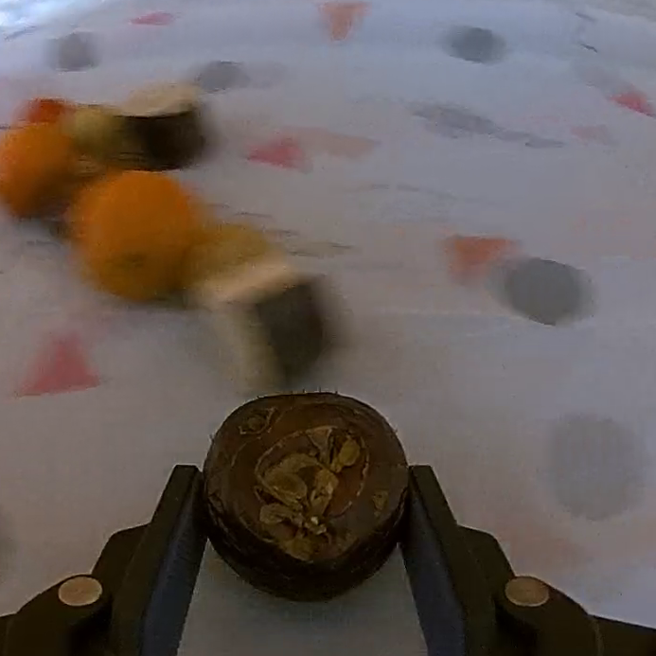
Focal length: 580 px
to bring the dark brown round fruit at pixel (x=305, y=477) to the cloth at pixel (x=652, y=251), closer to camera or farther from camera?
farther
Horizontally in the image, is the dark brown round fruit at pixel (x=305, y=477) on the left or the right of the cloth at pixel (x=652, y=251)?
left
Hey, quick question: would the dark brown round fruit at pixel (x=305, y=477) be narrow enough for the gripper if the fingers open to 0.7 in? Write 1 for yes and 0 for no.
0
